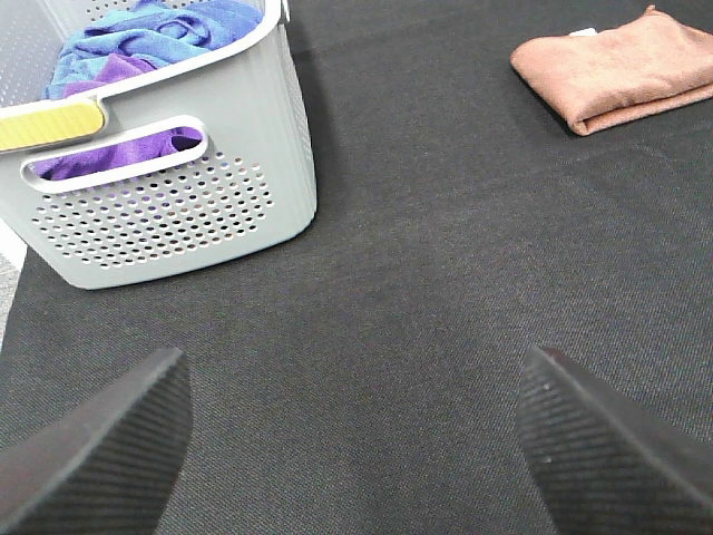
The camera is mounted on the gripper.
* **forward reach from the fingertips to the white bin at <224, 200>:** 0.29 m
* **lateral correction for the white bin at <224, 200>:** Left
